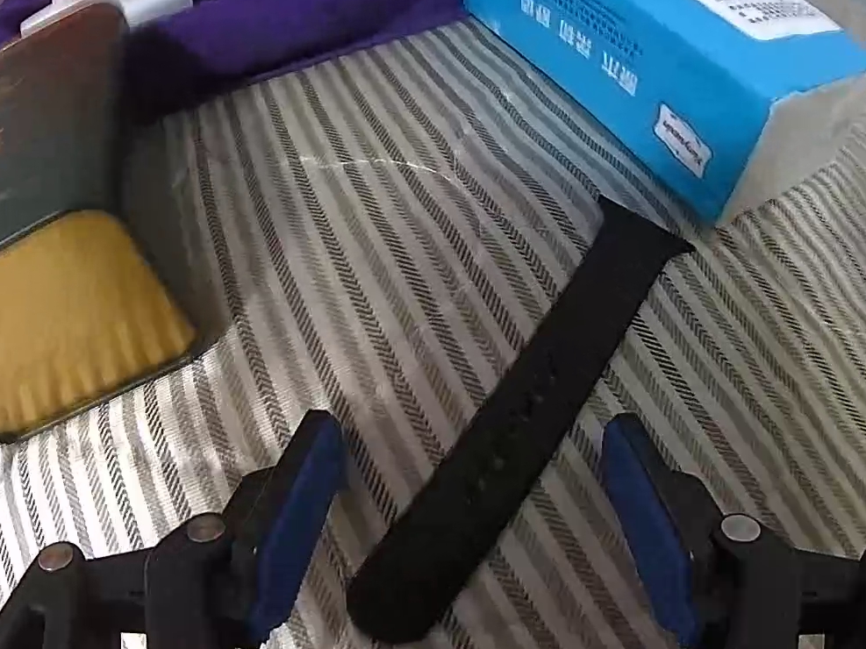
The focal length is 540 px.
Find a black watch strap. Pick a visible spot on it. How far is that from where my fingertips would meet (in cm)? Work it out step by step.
Where the fingertips would meet: at (470, 429), depth ≈ 13.1 cm
Black watch strap: at (525, 414), depth ≈ 12.8 cm
Forward = object depth − fingertip depth = 12.8 − 13.1 = -0.3 cm
Right of the fingertips ≈ 1.3 cm
Down from the fingertips ≈ -0.4 cm
Total distance = √(forward² + right² + down²) = √((-0.3)² + 1.3² + (-0.4)²) = 1.4 cm
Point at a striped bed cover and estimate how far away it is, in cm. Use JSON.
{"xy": [348, 221], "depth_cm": 15.9}
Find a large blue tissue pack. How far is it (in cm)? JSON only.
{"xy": [656, 46], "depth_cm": 14.1}
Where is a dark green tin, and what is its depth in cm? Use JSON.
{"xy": [15, 221], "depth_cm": 7.6}
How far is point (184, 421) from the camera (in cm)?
12.2
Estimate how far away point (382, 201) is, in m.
0.164
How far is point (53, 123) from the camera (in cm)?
9.2
